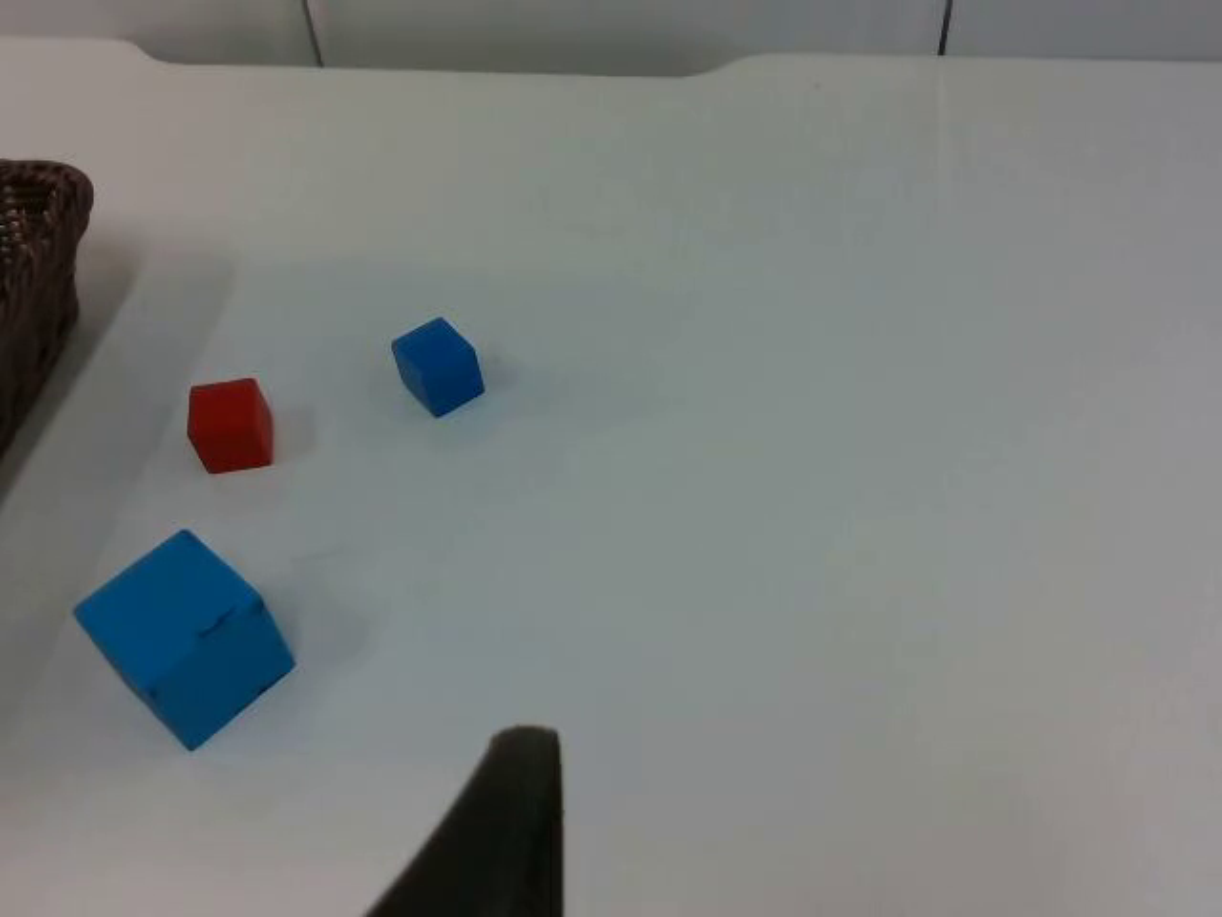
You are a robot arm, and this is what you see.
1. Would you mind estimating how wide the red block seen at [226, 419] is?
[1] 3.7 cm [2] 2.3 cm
[1] 3.7 cm
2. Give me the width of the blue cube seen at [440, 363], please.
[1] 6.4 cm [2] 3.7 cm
[2] 3.7 cm
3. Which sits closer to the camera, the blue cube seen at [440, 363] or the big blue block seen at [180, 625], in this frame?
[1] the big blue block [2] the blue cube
[1] the big blue block
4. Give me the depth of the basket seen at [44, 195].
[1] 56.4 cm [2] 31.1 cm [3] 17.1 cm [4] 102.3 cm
[1] 56.4 cm
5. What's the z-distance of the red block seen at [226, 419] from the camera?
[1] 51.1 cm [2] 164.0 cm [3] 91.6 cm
[1] 51.1 cm
